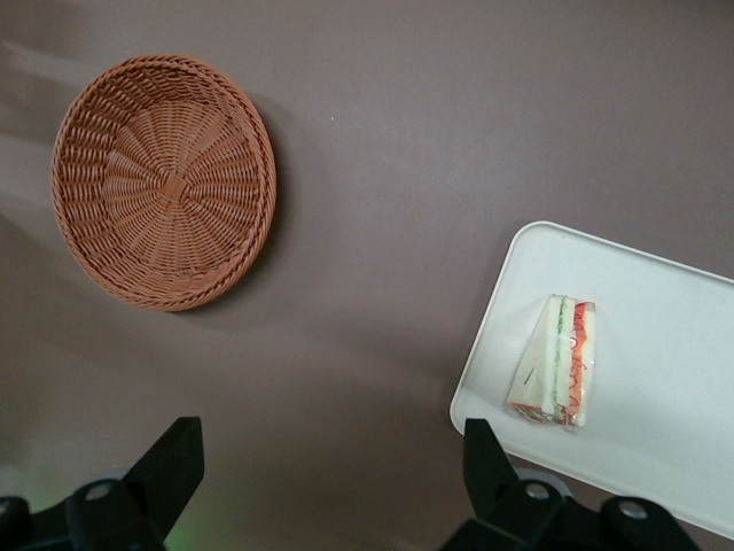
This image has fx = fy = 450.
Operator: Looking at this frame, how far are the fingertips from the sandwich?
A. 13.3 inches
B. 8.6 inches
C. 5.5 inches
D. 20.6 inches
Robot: A.
